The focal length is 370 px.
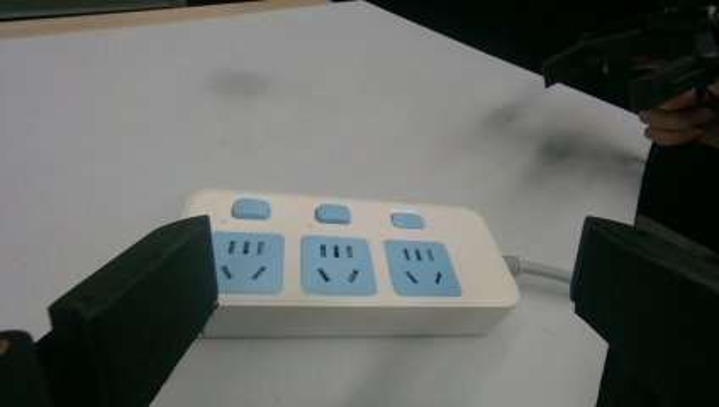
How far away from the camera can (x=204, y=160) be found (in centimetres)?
25.4

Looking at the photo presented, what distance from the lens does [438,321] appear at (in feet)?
0.576

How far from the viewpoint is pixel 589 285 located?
0.077 metres

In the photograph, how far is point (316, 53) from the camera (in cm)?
43.0

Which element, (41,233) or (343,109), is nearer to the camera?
(41,233)

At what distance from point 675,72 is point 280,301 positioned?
279 millimetres

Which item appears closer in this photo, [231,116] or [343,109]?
[231,116]

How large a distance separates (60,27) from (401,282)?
0.422 meters

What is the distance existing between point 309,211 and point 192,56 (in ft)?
0.868

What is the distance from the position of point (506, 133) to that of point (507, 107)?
67 mm

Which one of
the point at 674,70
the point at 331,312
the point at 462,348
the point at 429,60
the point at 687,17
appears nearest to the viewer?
the point at 331,312

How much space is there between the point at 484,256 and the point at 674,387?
135 millimetres

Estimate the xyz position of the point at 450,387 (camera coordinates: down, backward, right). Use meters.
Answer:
(0.086, -0.171, 0.042)

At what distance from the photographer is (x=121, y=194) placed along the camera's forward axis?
21.7 cm

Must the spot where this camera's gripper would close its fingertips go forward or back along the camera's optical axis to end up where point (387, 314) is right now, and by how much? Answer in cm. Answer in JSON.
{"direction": "forward", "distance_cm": 5.3}

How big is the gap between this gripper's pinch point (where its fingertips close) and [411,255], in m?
0.077

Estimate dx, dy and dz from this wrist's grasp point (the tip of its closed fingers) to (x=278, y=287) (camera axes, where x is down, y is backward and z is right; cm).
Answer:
(2.8, -4.4, -4.4)

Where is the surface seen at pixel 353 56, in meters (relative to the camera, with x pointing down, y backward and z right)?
(-0.179, -0.447, -0.008)

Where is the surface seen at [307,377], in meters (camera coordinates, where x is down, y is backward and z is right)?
(0.077, -0.162, -0.023)

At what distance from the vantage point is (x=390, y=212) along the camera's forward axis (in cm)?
20.9

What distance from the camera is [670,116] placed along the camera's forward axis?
30.6 centimetres

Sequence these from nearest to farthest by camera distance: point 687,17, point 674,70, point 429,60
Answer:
point 674,70 → point 687,17 → point 429,60

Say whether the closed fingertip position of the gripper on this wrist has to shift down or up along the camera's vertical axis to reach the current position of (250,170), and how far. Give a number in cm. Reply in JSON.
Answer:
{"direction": "up", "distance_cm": 3.1}

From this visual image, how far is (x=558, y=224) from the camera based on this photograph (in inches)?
11.04

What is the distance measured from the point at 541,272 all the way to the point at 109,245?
23.8 centimetres

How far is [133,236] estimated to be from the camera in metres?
0.198
